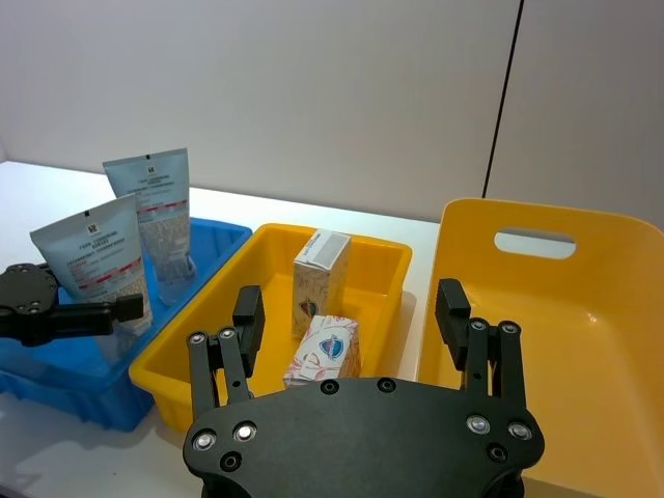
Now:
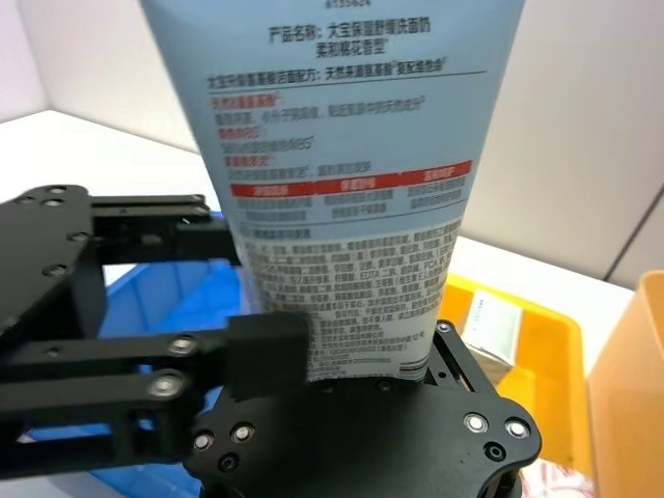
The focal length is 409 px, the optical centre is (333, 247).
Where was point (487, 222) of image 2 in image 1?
[368, 194]
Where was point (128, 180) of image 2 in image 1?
[75, 206]
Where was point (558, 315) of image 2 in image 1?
[393, 244]
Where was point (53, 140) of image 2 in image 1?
[10, 184]
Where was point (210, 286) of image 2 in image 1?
hidden
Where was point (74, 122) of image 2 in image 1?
[28, 169]
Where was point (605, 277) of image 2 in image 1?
hidden
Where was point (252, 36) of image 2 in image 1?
out of view
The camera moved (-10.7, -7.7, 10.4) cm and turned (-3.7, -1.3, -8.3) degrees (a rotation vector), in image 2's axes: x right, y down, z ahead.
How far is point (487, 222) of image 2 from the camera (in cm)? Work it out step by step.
Match in image 1: (368, 194)
Lens distortion: small
With the camera's turn undone = (368, 194) rotated by (3.7, 1.3, 8.3) degrees = (387, 173)
Shift in x = 387 - 487 = -100 px
Pixels from centre = 387 - 333 = 54 px
Depth = (focal length · move right - pixels from centre · move ahead) / shift = (409 · (-10.7) - 54 · 10.4) / (-100) = (-4376.3 - 561.6) / (-100) = -4937.9 / (-100) = 49.4 cm
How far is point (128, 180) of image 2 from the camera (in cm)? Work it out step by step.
Match in image 1: (75, 206)
Lens distortion: small
With the camera's turn undone = (75, 206) rotated by (3.7, 1.3, 8.3) degrees = (95, 144)
Shift in y = 144 - 180 = -36 px
Pixels from centre = 144 - 247 = -103 px
Depth = (focal length · move down - pixels from centre · move ahead) / shift = (409 · (-7.7) - (-103) · 10.4) / (-36) = (-3149.3 - (-1071.2)) / (-36) = -2078.1 / (-36) = 57.7 cm
